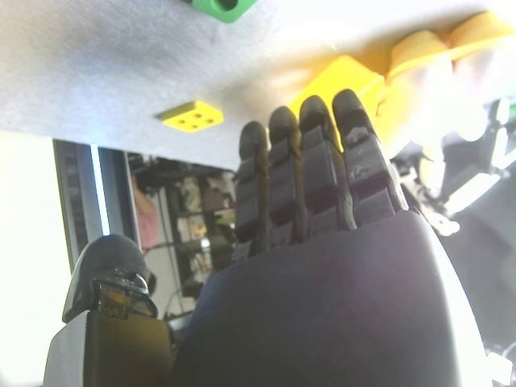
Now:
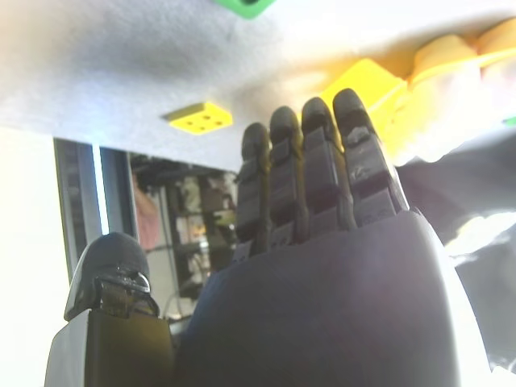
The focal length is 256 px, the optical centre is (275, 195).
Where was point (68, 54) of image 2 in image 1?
[64, 59]
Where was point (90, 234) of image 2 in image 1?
[91, 232]
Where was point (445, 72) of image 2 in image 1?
[418, 66]
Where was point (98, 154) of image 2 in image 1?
[97, 154]
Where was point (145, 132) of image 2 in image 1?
[140, 131]
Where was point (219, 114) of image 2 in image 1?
[210, 112]
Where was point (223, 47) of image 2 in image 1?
[208, 48]
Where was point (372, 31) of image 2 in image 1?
[348, 29]
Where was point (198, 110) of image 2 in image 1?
[190, 109]
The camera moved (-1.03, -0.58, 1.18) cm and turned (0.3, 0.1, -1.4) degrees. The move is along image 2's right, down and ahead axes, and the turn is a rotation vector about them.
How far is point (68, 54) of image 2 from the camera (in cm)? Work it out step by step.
In image 1: (64, 59)
Lens distortion: too large to triangulate
Depth ~ 14.1 cm
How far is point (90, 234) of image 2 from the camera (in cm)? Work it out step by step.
In image 1: (91, 232)
Lens distortion: too large to triangulate
Depth ~ 39.6 cm
